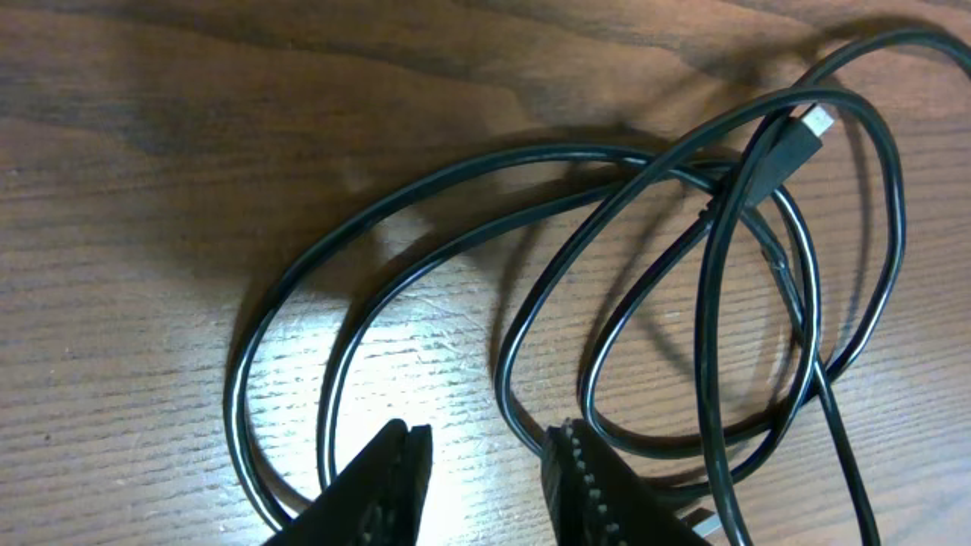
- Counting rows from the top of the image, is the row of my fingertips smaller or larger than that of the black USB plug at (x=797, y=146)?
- larger
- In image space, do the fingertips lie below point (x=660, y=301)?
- yes
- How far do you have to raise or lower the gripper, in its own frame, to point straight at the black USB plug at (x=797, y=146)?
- 46 millimetres up
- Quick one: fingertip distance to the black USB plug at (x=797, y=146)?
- ~110 millimetres
